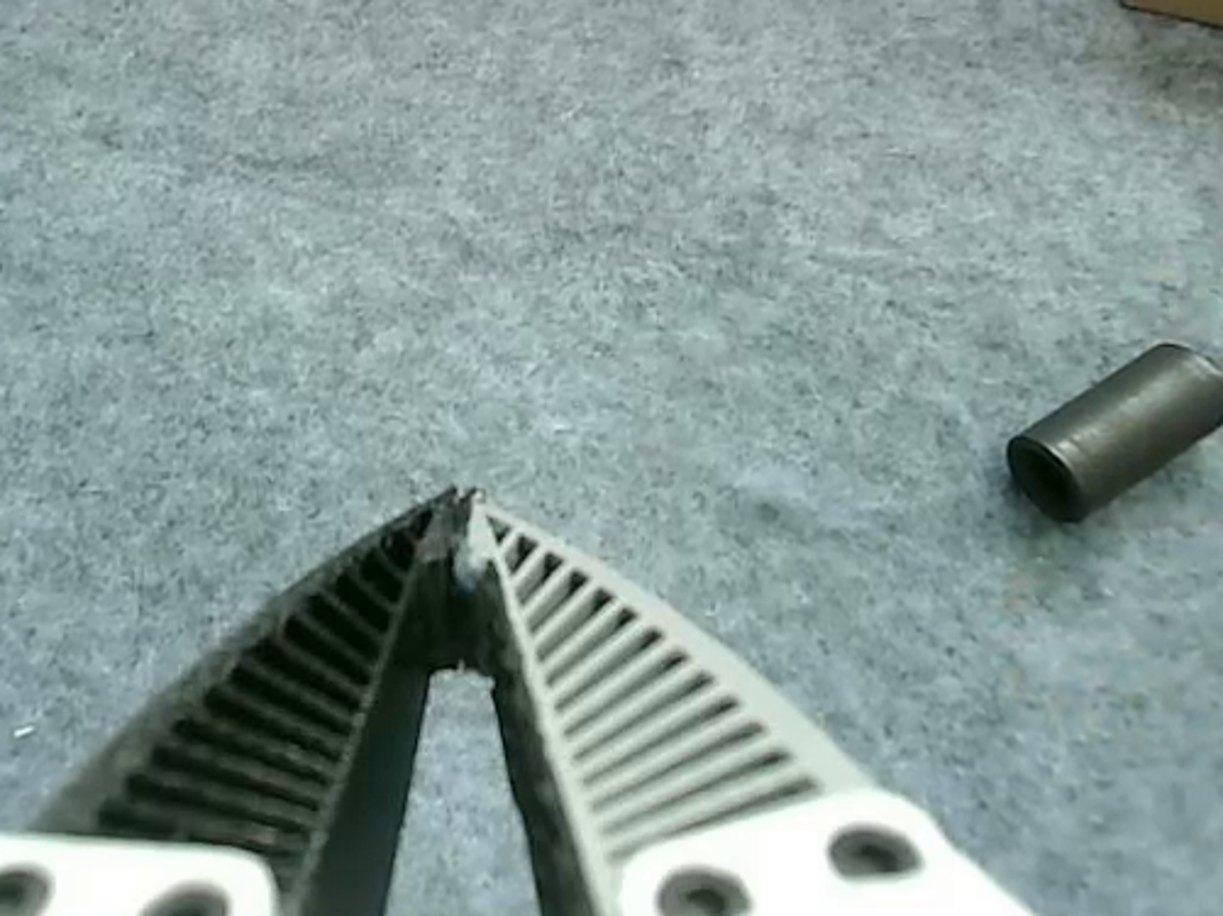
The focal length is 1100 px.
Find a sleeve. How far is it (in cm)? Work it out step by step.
Location: (1116, 426)
Endpoints: (1092, 388), (1148, 474)
Span in pixels = √((1148 − 1092)² + (474 − 388)²) = 103 px
Physical span ≈ 1.7 cm
Depth = focal length × physical span / span in pixels = 1100 × 1.7 / 103 = 18.2 cm
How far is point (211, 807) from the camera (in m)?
0.08
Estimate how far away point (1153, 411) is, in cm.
19.0
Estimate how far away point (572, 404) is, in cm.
21.4
